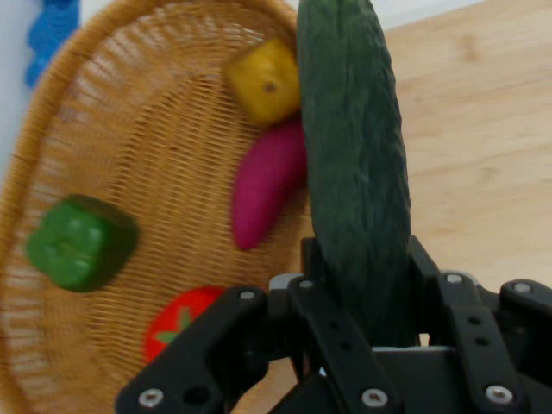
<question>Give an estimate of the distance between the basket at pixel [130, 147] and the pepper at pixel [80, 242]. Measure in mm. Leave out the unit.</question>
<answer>119</answer>
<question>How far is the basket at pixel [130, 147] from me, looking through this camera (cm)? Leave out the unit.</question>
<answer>47.1</answer>
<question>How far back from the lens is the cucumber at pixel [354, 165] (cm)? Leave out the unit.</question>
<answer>16.0</answer>
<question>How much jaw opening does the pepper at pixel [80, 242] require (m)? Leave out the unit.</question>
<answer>0.073</answer>
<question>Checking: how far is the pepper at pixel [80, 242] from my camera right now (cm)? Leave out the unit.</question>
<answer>38.3</answer>
